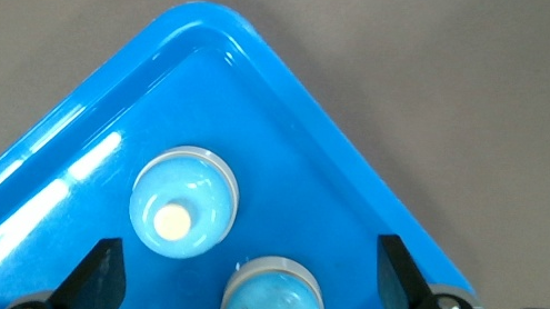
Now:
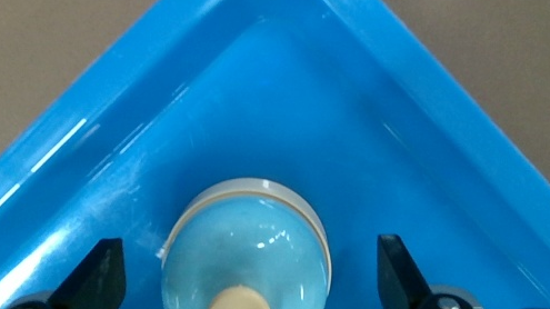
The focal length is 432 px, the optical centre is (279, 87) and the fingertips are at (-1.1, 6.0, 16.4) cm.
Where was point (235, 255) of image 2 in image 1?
[175, 188]
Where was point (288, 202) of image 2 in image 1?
[213, 162]
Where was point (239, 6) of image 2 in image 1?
[185, 41]
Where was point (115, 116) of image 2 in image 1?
[106, 103]
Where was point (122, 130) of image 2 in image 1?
[111, 111]
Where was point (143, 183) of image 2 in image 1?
[124, 145]
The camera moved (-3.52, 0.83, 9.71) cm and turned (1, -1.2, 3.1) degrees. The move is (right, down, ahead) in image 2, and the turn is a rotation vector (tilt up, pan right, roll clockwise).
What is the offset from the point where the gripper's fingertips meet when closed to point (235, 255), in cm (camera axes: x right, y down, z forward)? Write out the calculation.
Match in image 1: (175, 188)
Lens distortion: small
Corrected for the turn = (175, 188) rotated by (-1, 1.2, -3.1) degrees = (190, 201)
Parallax in y = 201 - 255 = -54 px
Pixels from centre = 201 - 87 = 114 px
Depth = (focal length * move down - pixels from centre * move ahead) / parallax = (432 * 0.83 - 114 * 9.71) / (-54) = (358.56 - 1106.94) / (-54) = -748.38 / (-54) = 13.9 cm
Right of the camera = (x - centre x) * depth / focal length = (235 - 279) * 13.9 / 432 = -1.4 cm
Down from the camera = (y - centre y) * depth / focal length = (255 - 87) * 13.9 / 432 = 5.4 cm
Offset = (right, down, depth) - fingertips = (-1.4, 5.4, 13.9) - (-1.1, 6.0, 16.4) = (-0.3, -0.6, -2.5) cm
Between the fingers? yes
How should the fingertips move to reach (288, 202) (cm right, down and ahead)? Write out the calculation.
Match in image 1: (213, 162)
Lens distortion: small
Corrected for the turn = (213, 162) rotated by (-1, 1.2, -3.1) degrees = (226, 173)
Parallax in x = 226 - 288 = -62 px
Pixels from centre = 226 - 279 = -53 px
Depth = (focal length * move right - pixels from centre * move ahead) / parallax = (432 * (-3.52) - (-53) * 9.71) / (-62) = (-1520.64 - (-514.63)) / (-62) = -1006.01 / (-62) = 16.2 cm
Right of the camera = (x - centre x) * depth / focal length = (288 - 279) * 16.2 / 432 = 0.3 cm
Down from the camera = (y - centre y) * depth / focal length = (202 - 87) * 16.2 / 432 = 4.3 cm
Offset = (right, down, depth) - fingertips = (0.3, 4.3, 16.2) - (-1.1, 6.0, 16.4) = (1.4, -1.7, -0.2) cm
Between the fingers? maybe
